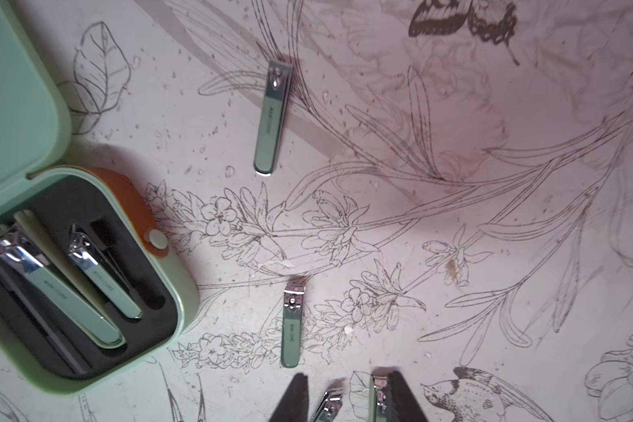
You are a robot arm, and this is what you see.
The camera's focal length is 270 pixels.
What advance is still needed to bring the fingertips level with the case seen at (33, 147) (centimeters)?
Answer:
8.6 centimeters
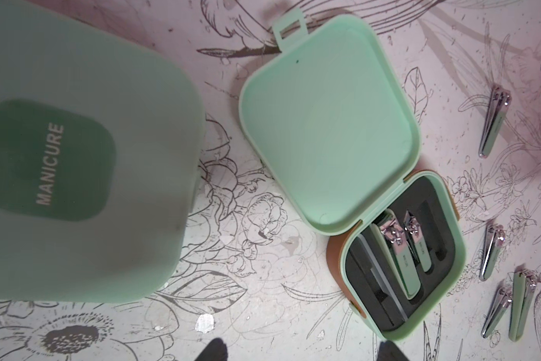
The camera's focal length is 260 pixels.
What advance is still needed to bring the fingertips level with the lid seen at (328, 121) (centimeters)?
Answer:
11.8 centimeters
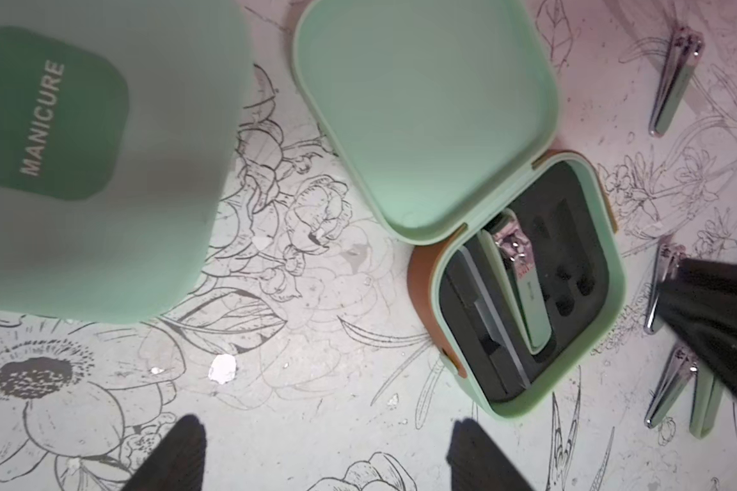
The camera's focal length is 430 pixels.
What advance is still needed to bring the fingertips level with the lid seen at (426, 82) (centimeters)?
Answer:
13.1 centimeters
